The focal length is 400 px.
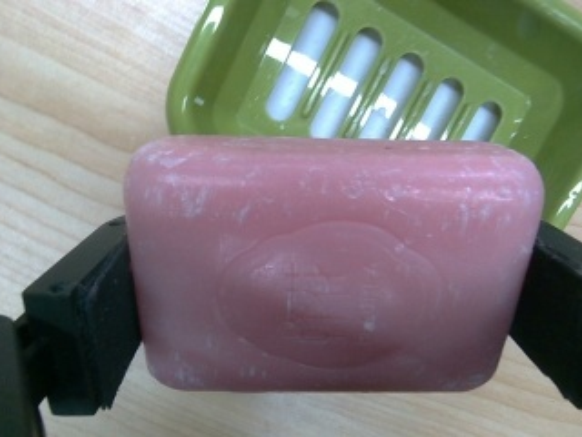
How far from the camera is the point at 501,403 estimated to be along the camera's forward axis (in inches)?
6.60

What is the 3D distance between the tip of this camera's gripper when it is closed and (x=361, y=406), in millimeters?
90

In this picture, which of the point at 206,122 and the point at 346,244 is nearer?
the point at 346,244

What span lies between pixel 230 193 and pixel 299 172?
0.47 inches

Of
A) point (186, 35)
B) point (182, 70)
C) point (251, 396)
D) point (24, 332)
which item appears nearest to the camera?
point (24, 332)

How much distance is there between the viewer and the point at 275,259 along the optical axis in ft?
0.226

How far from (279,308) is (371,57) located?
4.07 inches

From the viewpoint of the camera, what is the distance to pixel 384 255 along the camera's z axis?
0.068 metres

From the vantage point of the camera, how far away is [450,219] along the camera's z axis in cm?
6.6

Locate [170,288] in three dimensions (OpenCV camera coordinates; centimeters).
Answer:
(-2.2, 1.3, 7.3)

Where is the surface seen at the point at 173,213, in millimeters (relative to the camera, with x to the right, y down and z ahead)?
(-20, -1, 67)

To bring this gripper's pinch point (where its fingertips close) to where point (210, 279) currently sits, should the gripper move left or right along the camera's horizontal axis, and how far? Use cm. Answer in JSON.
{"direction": "left", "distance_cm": 2.5}

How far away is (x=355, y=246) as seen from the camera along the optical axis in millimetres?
68

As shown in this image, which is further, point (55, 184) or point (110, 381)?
point (55, 184)

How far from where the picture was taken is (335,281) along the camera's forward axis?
7.0 cm

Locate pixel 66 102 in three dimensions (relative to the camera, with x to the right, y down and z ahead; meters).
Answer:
(-0.078, -0.040, 0.138)

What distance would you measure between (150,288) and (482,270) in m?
0.061

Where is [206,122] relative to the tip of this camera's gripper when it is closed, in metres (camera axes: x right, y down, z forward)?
(-0.035, -0.036, 0.004)

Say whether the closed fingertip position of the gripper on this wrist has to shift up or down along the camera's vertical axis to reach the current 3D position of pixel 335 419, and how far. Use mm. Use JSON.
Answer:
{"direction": "down", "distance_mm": 76}

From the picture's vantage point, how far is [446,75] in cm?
13.7

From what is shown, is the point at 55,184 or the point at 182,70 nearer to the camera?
the point at 182,70

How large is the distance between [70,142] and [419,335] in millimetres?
131

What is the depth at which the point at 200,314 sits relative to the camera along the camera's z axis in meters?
0.074

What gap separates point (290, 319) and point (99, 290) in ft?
0.108

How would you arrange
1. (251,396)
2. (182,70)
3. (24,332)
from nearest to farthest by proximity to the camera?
(24,332), (182,70), (251,396)

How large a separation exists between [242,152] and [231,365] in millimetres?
41

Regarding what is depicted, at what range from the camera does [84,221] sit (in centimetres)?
14.6
